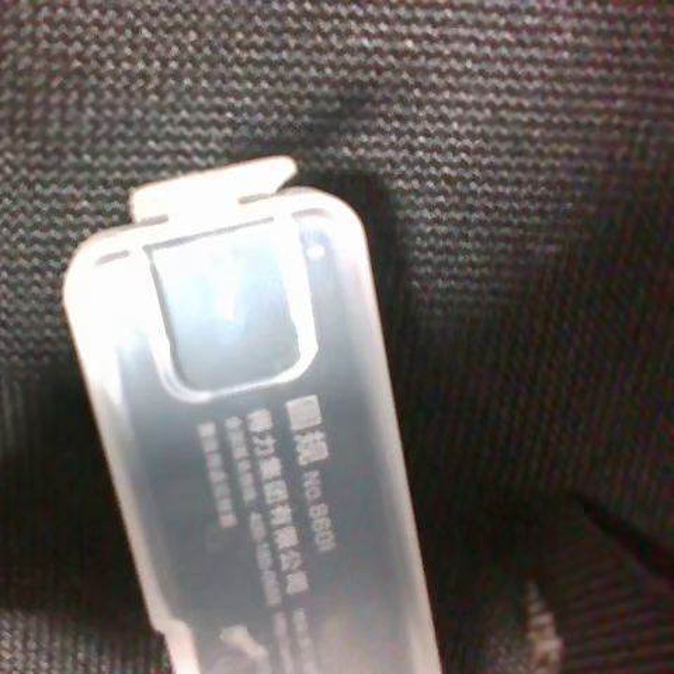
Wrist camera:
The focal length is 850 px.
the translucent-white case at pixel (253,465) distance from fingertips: 1.3in
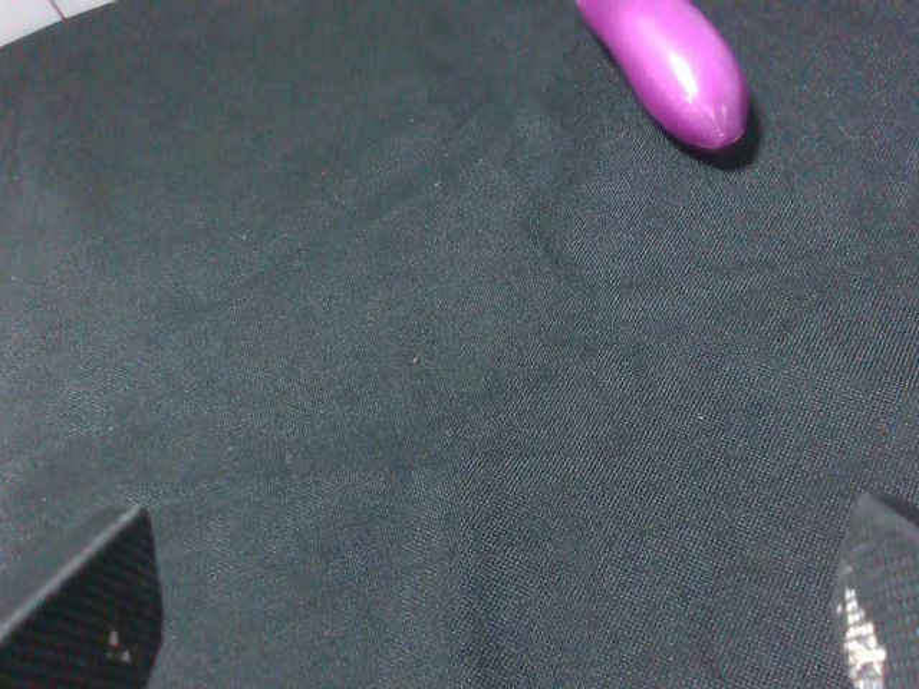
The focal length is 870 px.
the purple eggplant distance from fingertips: 14.6in
